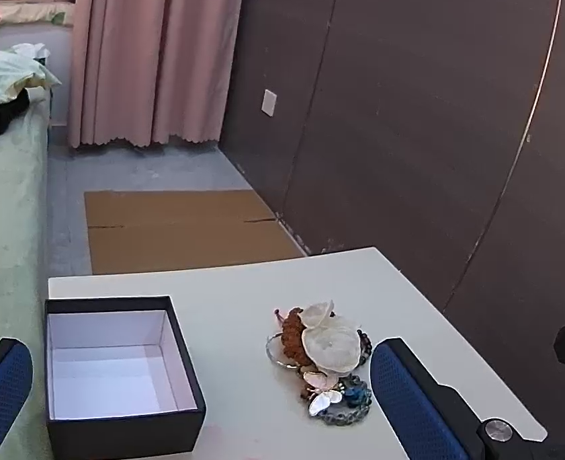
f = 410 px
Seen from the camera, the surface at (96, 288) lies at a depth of three hundred eighty-one millimetres.
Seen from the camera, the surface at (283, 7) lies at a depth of one thousand three hundred seventy-seven millimetres.
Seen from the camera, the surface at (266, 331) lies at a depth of four hundred millimetres.
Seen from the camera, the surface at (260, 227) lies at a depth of one thousand four hundred thirty-five millimetres.
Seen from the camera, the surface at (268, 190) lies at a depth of one thousand five hundred fifty-eight millimetres.
